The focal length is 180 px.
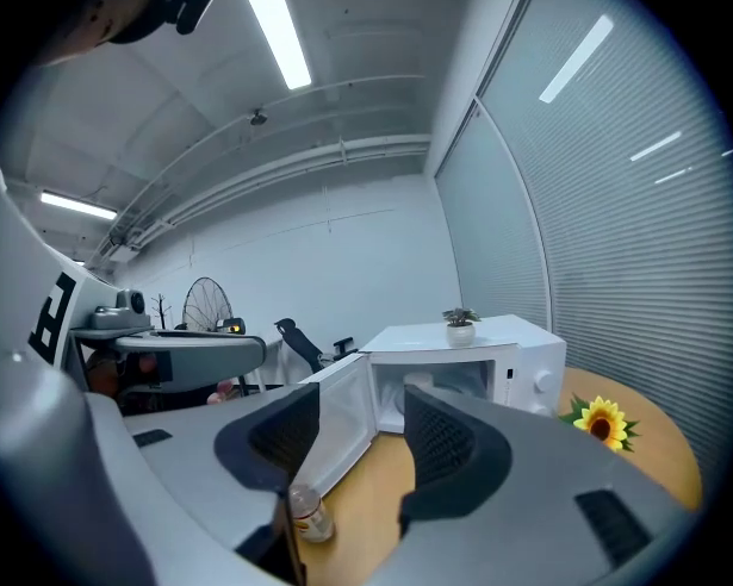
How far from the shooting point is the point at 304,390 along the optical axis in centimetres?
9.6

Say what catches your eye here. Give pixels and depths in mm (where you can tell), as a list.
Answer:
- small clear bottle [304, 513]
- microwave [472, 359]: 325 mm

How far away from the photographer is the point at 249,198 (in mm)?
2179

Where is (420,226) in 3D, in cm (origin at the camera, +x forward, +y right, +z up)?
(207.3, 65.3, 80.4)

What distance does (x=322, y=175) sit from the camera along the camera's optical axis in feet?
7.102

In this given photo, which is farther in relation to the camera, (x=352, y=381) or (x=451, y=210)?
(x=451, y=210)

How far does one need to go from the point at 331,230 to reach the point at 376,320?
4.014 feet

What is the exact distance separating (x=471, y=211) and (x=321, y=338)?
81.13 inches

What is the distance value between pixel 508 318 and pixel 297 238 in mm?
2255

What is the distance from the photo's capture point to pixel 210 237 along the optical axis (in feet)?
7.183

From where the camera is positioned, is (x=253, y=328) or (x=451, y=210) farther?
(x=253, y=328)

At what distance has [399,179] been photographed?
7.038 feet

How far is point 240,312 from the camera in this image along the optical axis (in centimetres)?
212.7

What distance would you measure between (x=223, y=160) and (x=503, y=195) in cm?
320.8

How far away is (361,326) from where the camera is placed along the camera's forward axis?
2.060 metres

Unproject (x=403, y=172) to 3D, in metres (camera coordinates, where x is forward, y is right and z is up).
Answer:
(2.150, 0.505, 1.636)

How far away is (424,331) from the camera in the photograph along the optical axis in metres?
0.509

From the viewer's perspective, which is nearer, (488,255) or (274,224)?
(488,255)
